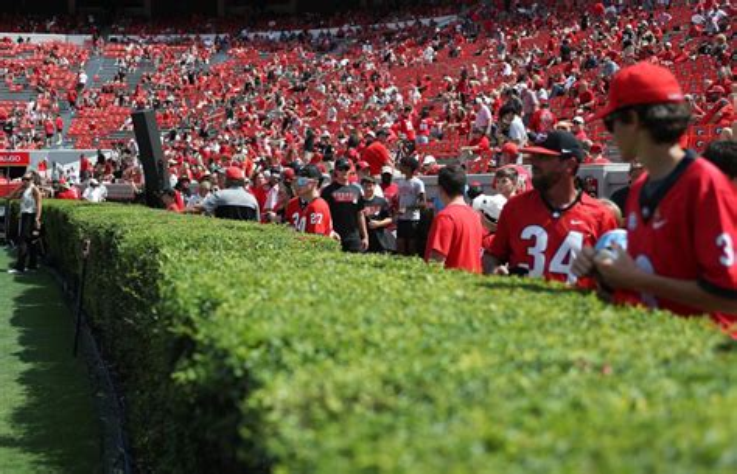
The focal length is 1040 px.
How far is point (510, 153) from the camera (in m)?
11.78
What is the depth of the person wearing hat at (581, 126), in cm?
1575.0
